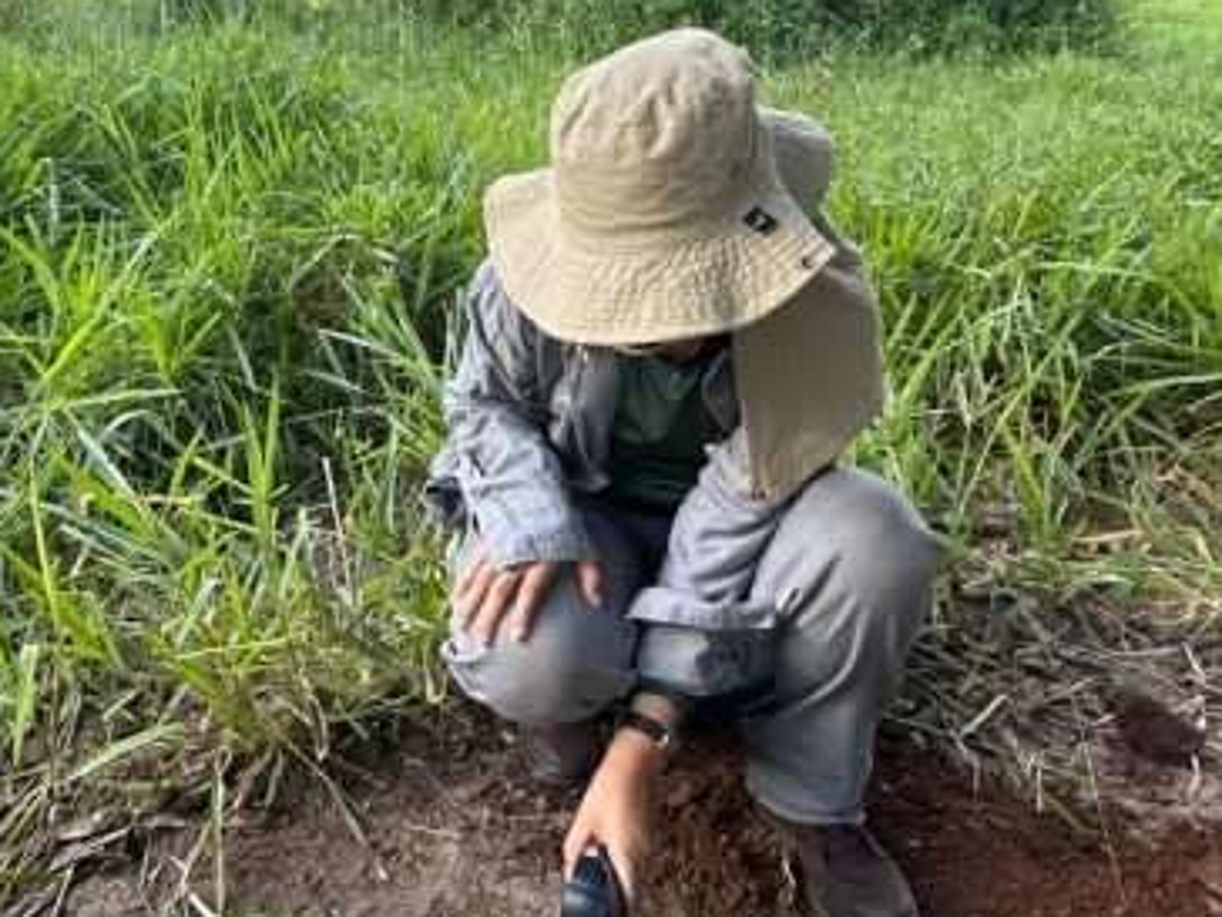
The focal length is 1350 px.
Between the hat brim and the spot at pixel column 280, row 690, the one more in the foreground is the hat brim.
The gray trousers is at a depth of 1.41 metres.
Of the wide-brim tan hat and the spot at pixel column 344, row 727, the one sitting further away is the spot at pixel column 344, row 727.
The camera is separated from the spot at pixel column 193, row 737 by 1.61 metres.
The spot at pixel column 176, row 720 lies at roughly 1.64 metres from the camera.
